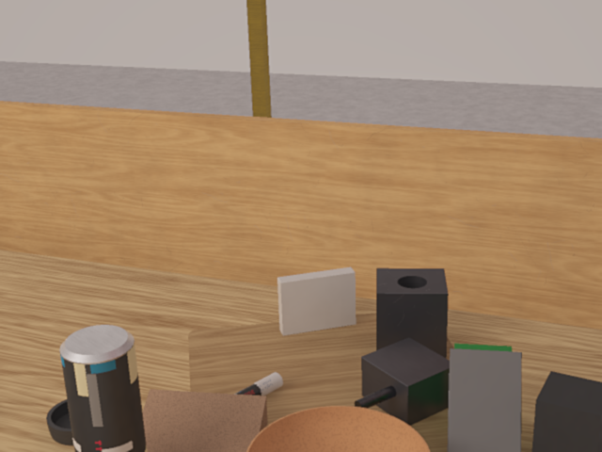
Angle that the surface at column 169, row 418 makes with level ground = 23°
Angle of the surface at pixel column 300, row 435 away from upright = 30°
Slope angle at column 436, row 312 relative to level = 90°
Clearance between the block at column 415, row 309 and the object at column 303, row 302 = 24 mm
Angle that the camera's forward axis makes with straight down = 69°
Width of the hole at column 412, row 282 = 29 mm
